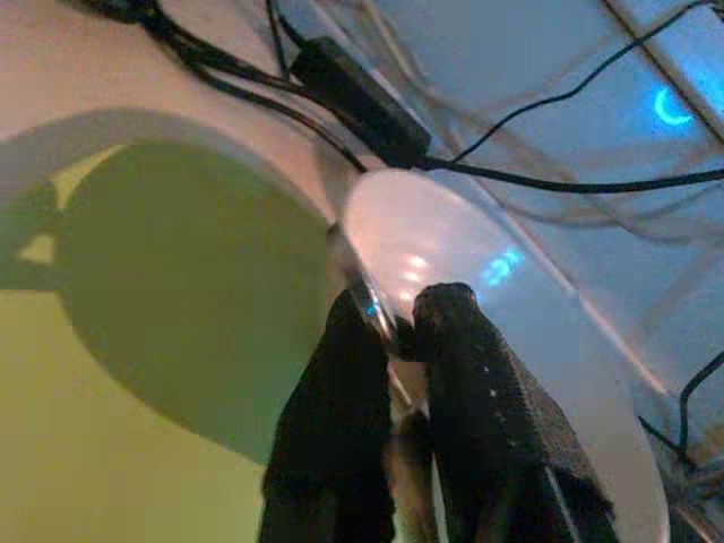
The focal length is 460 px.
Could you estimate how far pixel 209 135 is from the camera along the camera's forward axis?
242 millimetres

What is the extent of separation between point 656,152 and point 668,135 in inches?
0.54

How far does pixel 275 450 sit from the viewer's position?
6.4 cm

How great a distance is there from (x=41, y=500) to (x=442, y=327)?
3.78 inches

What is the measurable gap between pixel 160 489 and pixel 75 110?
15.6 centimetres

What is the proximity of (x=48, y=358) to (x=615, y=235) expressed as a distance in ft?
1.354

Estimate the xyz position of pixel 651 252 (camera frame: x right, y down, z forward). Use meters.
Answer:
(0.247, -0.018, 0.390)

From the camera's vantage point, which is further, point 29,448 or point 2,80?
point 2,80

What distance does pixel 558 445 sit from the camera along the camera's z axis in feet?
0.198

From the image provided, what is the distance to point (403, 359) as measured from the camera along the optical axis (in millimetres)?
85

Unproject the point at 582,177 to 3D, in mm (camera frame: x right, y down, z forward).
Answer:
(181, -81, 378)

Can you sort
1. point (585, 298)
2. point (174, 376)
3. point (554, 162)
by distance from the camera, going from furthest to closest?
point (585, 298)
point (554, 162)
point (174, 376)

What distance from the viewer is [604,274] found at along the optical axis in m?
0.414

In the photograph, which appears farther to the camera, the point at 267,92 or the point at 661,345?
the point at 661,345

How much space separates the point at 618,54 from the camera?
0.333 m

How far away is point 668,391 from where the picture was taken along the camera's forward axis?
0.436 meters

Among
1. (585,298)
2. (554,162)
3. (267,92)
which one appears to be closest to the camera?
(267,92)

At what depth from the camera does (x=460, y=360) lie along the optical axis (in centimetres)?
7.2

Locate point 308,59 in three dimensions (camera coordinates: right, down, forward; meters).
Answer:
(-0.044, -0.171, 0.361)

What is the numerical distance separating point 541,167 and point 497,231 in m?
0.201

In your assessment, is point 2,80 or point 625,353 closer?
point 2,80

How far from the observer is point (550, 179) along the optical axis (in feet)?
1.270

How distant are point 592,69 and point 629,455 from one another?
285 millimetres
